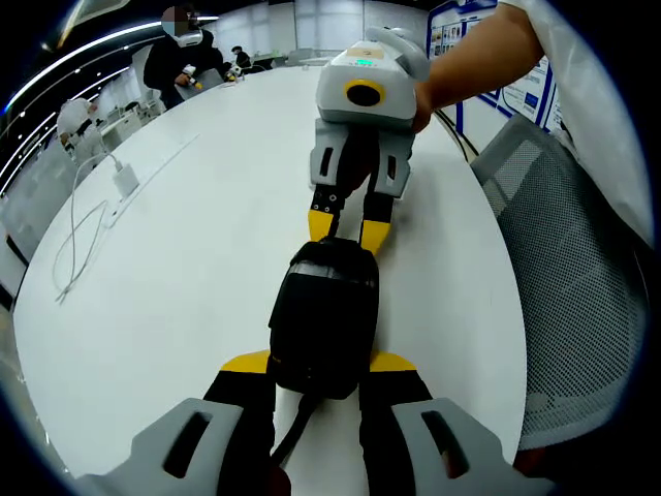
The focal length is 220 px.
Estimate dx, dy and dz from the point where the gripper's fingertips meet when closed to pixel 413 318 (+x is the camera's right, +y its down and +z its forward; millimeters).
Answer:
(69, -4, 46)

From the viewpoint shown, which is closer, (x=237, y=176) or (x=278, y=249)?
(x=278, y=249)

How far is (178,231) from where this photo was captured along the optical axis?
0.22 metres

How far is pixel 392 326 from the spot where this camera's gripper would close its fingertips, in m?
0.07

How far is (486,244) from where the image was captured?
0.21m

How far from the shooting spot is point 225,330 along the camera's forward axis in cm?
15.5

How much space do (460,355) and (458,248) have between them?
0.11 m

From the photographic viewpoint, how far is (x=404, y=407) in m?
0.06

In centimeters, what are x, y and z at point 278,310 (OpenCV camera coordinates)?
(-1.8, 2.3, 8.1)

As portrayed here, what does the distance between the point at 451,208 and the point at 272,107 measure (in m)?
0.50

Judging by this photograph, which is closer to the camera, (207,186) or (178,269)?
(178,269)

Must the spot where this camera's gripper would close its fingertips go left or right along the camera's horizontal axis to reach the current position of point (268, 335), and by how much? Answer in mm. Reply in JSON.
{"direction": "left", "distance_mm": 47}

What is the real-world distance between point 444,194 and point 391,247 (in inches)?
5.17

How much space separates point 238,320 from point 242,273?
45mm

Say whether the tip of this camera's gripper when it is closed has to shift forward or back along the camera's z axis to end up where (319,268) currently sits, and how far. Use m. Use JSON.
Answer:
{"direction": "back", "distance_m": 0.031}

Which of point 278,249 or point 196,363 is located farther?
point 278,249

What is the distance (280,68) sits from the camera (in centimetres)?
122.8

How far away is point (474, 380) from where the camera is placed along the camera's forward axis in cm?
12.5

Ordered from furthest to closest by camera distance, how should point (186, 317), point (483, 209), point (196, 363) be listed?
1. point (483, 209)
2. point (186, 317)
3. point (196, 363)

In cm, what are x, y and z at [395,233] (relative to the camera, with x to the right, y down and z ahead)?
(7.2, -1.8, 21.5)

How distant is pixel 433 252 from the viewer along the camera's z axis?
20.0cm

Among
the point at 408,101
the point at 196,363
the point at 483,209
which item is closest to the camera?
the point at 408,101

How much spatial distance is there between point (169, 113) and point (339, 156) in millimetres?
1037

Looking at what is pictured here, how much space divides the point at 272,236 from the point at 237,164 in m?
0.17

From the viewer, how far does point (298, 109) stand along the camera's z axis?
45.8cm

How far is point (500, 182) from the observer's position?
0.27m

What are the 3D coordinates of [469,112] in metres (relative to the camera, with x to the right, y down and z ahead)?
(1.754, -1.685, 1.811)
